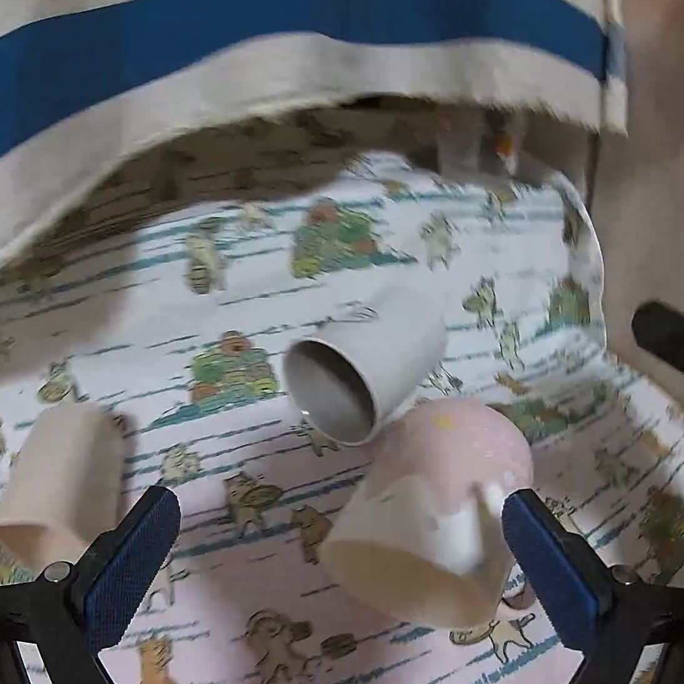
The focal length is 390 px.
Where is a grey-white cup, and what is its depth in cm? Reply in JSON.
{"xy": [366, 370], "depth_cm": 22.3}
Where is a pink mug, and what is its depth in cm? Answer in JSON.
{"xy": [439, 499], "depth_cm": 13.4}
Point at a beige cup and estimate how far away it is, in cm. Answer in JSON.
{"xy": [59, 481], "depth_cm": 16.6}
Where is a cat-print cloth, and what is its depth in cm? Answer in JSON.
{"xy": [341, 681], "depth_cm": 14.2}
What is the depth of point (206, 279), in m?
0.26
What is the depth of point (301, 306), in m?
0.30
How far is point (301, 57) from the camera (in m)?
0.15
